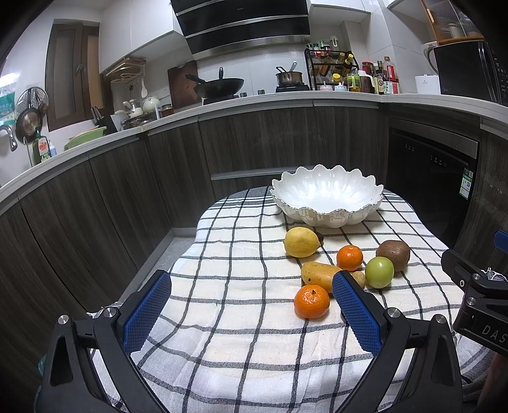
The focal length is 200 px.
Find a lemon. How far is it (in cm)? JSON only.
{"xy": [301, 242], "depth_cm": 31.8}
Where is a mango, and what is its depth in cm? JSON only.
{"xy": [319, 273], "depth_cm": 25.7}
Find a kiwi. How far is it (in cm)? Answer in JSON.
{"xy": [393, 251], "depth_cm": 24.9}
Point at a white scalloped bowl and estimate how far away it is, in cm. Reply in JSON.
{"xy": [327, 194], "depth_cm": 53.5}
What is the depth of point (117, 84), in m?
1.16
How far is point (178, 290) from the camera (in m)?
0.31
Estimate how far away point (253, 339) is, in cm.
21.5
